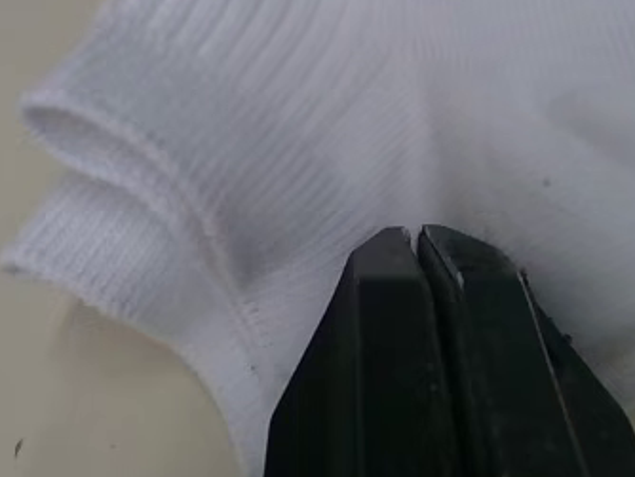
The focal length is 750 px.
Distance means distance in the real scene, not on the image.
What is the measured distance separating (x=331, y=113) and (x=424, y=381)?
4.9 centimetres

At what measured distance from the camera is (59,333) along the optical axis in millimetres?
110

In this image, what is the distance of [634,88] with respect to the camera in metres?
0.09

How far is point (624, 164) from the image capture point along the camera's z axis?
0.292ft

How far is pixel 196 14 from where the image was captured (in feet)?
0.33

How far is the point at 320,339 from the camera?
0.235ft

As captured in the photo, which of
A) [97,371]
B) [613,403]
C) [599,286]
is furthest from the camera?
[97,371]

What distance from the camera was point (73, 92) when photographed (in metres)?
0.09

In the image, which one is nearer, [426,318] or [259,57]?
[426,318]

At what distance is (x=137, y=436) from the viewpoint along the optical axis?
0.336ft

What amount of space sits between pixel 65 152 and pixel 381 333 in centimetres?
4.7

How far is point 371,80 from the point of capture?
105mm

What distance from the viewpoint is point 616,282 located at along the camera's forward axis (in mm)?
86

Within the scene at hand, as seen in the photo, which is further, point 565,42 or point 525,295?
point 565,42

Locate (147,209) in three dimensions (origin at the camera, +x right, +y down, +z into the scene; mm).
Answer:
(-20, -4, 91)

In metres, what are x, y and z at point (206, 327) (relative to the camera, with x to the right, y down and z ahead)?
(-0.014, 0.011, 0.096)

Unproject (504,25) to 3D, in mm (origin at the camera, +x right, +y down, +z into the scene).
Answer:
(27, -31, 106)

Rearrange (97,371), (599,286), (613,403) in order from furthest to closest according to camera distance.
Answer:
(97,371), (599,286), (613,403)

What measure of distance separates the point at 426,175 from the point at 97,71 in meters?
0.04

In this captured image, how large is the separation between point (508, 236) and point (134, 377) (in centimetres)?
5.3

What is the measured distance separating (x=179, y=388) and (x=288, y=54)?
0.05m

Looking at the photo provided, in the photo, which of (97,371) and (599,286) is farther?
(97,371)

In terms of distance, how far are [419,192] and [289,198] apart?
1.7 centimetres
